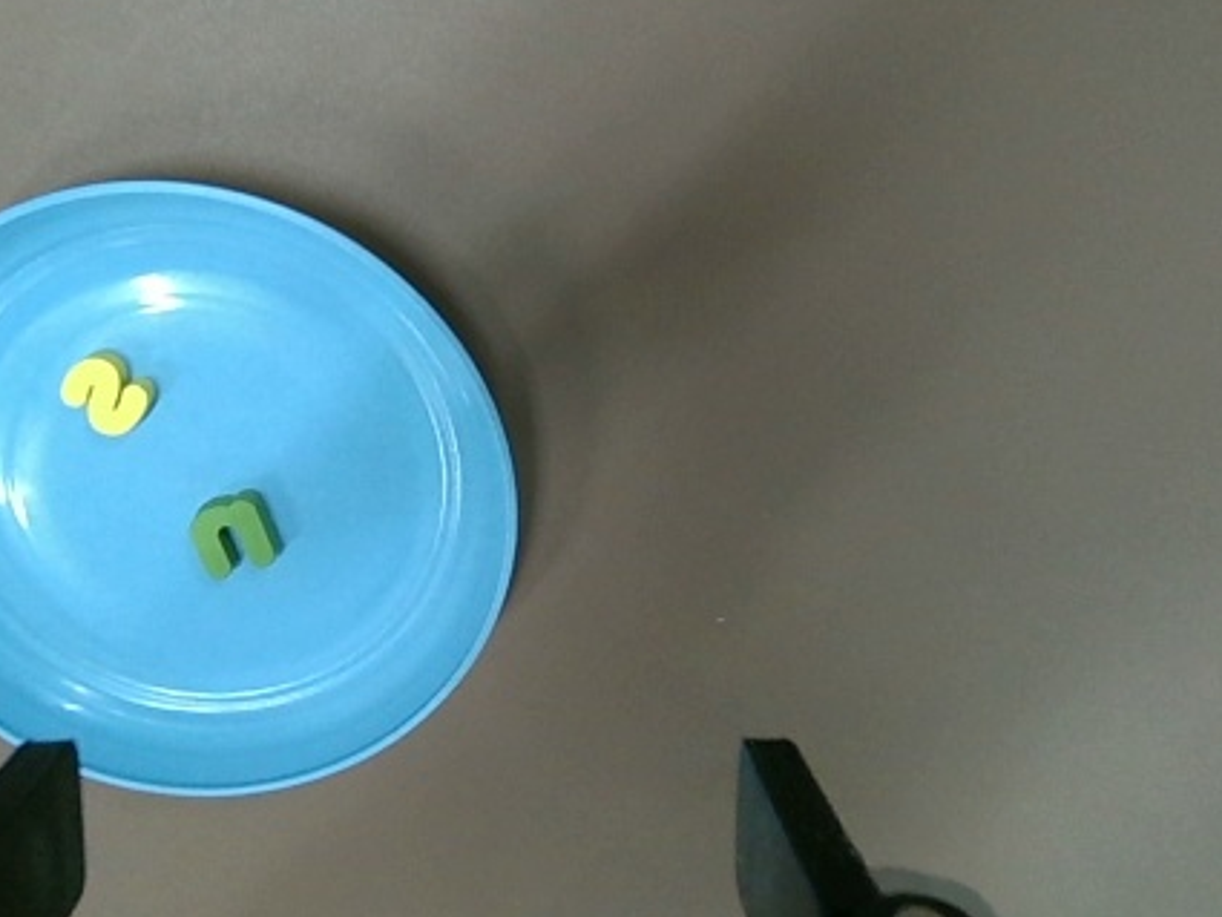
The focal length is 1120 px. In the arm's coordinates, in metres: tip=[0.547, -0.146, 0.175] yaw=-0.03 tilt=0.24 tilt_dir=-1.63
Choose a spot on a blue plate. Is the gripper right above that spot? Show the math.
Blue plate: at (24, 547)
Going straight down, the gripper lands at: (450, 380)
Error right in the image ≈ -0.135 m
Error up in the image ≈ -0.058 m
Image right, in the arm's axes = (cos(yaw), sin(yaw)) = (cos(-0.03), sin(-0.03)) = (1.000, -0.030)
Image up, in the arm's axes = (-sin(yaw), cos(yaw)) = (0.030, 1.000)
Move = error right * image right + error up * image up = -0.135 * (1.000, -0.030) + (-0.058) * (0.030, 1.000) = (-0.137, -0.054) m
Goal = tip + move = (0.547, -0.146) + (-0.137, -0.054) = (0.410, -0.200) m
Length of the move = sqrt((-0.137)^2 + (-0.054)^2) = 0.147 m
Lined up (within 0.02 m)? 0.147 >= 0.02, so no
